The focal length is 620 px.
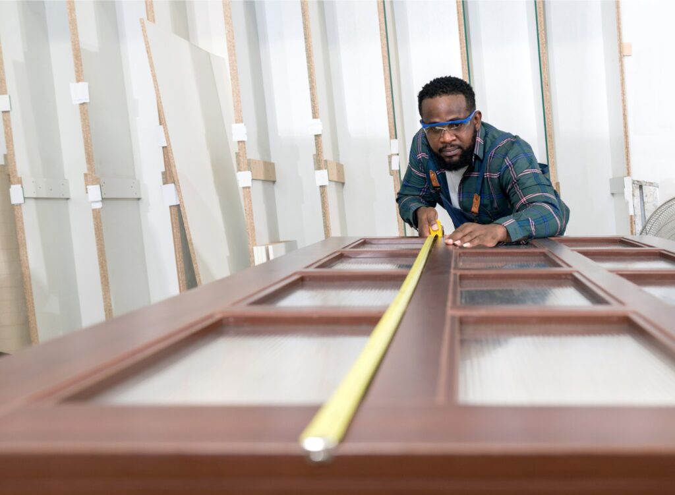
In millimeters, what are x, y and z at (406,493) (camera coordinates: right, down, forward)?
(48, 171, 430)

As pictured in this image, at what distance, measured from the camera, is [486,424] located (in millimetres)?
461

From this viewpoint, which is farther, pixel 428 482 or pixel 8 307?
pixel 8 307

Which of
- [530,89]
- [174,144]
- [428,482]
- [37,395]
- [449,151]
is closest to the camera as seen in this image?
[428,482]

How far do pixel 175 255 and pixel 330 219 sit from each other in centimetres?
90

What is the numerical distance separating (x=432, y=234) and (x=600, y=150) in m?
2.13

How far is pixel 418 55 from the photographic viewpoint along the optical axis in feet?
12.7

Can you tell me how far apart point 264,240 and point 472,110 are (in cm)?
153

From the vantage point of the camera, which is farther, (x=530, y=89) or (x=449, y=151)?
(x=530, y=89)

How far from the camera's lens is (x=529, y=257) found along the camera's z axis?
150 centimetres

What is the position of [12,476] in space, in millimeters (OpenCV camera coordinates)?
(-245, 172, 464)

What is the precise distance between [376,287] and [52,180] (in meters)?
3.17

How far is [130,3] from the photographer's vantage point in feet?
12.7

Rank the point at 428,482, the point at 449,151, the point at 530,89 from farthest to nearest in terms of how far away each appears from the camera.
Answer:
the point at 530,89, the point at 449,151, the point at 428,482

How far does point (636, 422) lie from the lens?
1.49 ft

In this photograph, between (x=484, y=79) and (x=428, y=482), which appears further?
(x=484, y=79)

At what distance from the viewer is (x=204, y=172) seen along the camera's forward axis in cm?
344

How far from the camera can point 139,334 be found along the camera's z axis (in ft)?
2.56

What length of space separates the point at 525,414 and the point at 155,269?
12.3 feet

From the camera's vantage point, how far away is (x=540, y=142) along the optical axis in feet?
12.2

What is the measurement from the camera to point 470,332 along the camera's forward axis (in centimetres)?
76

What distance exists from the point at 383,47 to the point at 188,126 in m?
1.15

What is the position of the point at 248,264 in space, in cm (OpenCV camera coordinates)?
(-55, 11, 382)
